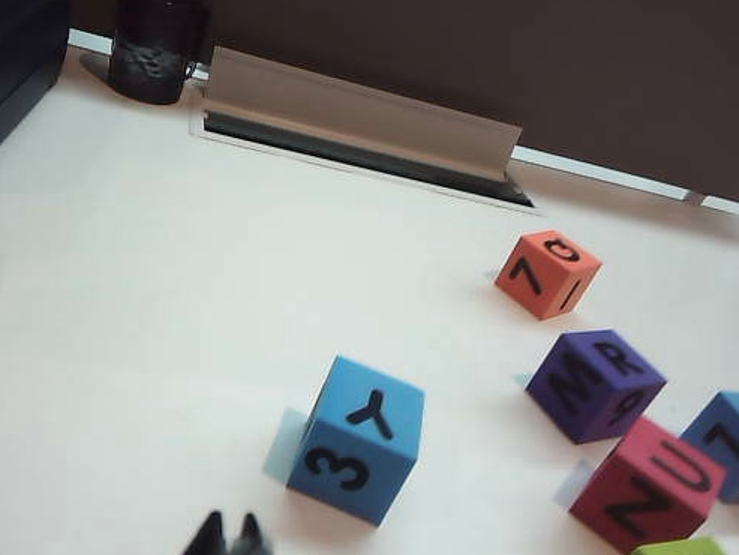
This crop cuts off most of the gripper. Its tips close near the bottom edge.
The sideways correction needed to align the end effector with the blue block seen at (354, 461) is 0.035 m right.
Projected onto the approach axis, the distance from the fingertips to the blue block seen at (354, 461) comes to 0.171 m.
